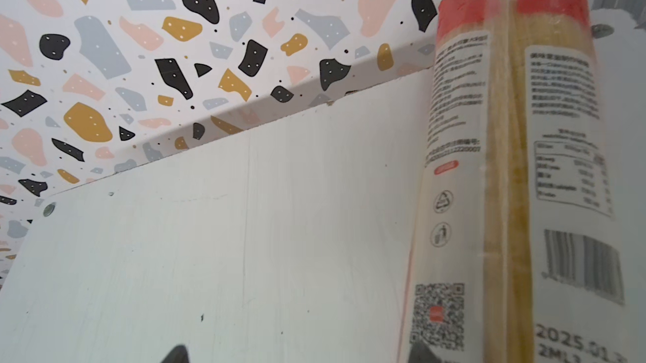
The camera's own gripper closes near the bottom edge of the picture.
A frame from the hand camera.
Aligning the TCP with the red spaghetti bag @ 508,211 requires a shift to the right.
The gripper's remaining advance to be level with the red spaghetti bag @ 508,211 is 2.2 inches.
